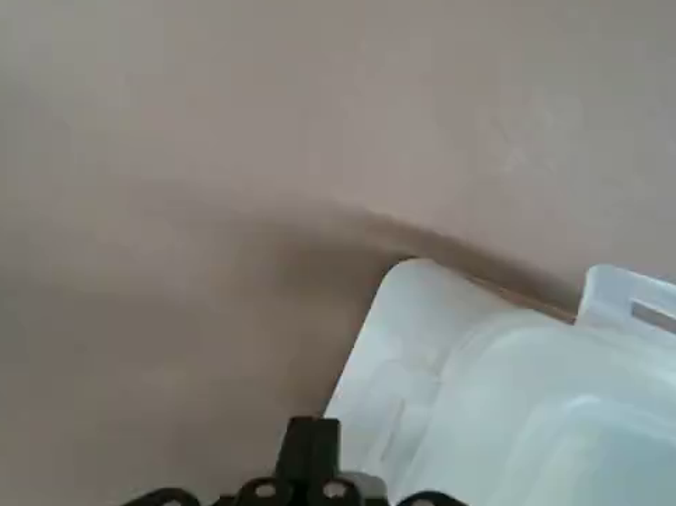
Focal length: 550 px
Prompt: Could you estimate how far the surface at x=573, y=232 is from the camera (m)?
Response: Approximately 0.274 meters.

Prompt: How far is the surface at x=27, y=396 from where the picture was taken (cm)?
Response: 24.5 centimeters, roughly.

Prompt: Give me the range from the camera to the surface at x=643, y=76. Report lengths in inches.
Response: The depth is 10.3 inches.

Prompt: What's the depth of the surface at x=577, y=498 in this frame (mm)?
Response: Roughly 141 millimeters from the viewpoint.

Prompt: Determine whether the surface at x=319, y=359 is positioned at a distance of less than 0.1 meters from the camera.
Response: no

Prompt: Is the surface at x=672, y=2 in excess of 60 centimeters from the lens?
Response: no

